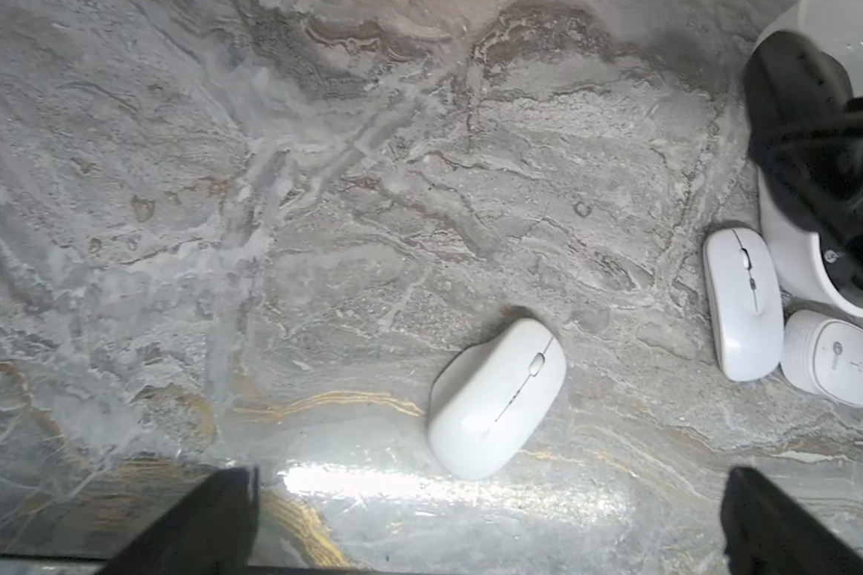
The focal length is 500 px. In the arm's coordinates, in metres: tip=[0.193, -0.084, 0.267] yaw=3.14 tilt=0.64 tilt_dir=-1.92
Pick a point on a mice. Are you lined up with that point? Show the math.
Mice: pixel (496, 390)
Going straight down, the gripper lands at: (400, 349)
Offset right in the picture ≈ 0.059 m
Offset up in the picture ≈ -0.023 m
Picture right, in the arm's axes = (cos(yaw), sin(yaw)) = (cos(3.14), sin(3.14)) = (-1.000, 0.002)
Picture up, in the arm's axes = (-sin(yaw), cos(yaw)) = (-0.002, -1.000)
Move = offset right × picture right + offset up × picture up = 0.059 × (-1.000, 0.002) + (-0.023) × (-0.002, -1.000) = (-0.059, 0.023) m
Goal = tip + move = (0.193, -0.084) + (-0.059, 0.023) = (0.134, -0.061) m
Distance to move = √((-0.059)² + 0.023²) = 0.063 m
Lined up (within 0.02 m)? 0.063 ≥ 0.02, so no
